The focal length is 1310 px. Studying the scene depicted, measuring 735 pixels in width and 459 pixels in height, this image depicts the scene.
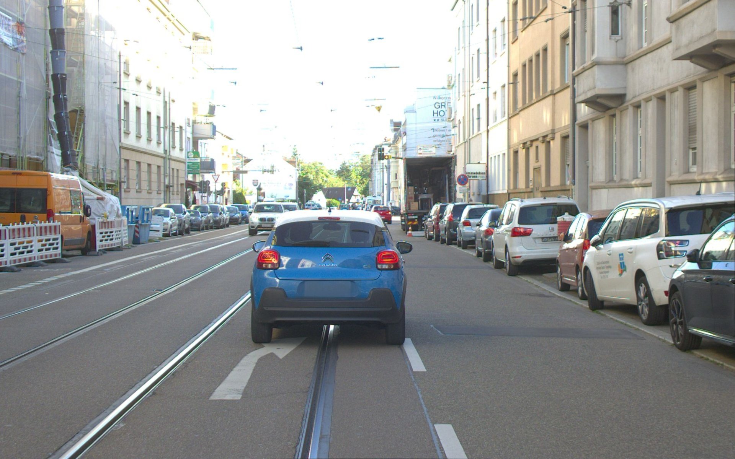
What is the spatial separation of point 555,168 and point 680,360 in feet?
122

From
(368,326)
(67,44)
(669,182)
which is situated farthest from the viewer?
(67,44)

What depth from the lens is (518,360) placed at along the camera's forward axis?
13435 mm

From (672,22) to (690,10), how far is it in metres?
5.23

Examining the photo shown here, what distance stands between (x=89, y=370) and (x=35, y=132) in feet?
104

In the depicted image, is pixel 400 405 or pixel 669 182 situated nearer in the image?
pixel 400 405

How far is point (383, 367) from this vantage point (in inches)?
503

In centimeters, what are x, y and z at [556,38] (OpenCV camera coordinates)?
(723, -698, 4951)

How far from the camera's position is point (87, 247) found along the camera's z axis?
3813cm

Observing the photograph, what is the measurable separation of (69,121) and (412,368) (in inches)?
1463

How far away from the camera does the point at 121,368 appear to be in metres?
12.4

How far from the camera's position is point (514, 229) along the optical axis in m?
30.4

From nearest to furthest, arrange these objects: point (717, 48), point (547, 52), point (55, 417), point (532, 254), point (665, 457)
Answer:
point (665, 457) < point (55, 417) < point (717, 48) < point (532, 254) < point (547, 52)

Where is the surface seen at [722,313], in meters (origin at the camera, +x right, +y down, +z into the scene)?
(3.52, 0.87, 12.92)

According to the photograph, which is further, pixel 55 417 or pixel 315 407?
pixel 315 407

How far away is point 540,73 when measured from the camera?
54.2m

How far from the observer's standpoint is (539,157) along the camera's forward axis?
5594 cm

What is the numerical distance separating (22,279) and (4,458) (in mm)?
19858

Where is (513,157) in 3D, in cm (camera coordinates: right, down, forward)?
(730, -328, 6449)

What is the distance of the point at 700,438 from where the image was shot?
897 cm

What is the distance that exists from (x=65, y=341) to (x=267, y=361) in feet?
10.1

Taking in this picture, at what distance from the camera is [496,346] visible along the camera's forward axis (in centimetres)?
1479

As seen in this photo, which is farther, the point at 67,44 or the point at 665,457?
the point at 67,44
